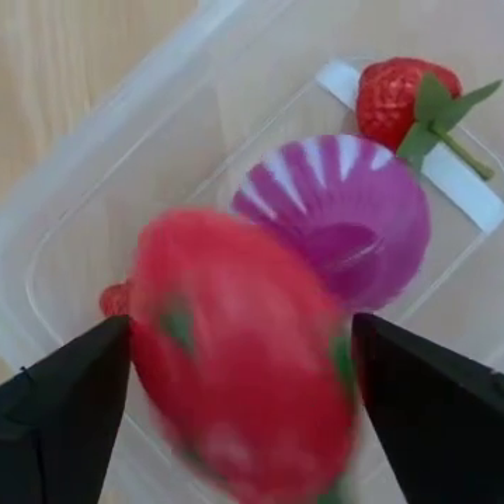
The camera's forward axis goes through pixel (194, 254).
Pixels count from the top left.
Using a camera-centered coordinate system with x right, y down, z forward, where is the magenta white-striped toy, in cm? (3.2, -1.5, 10.9)
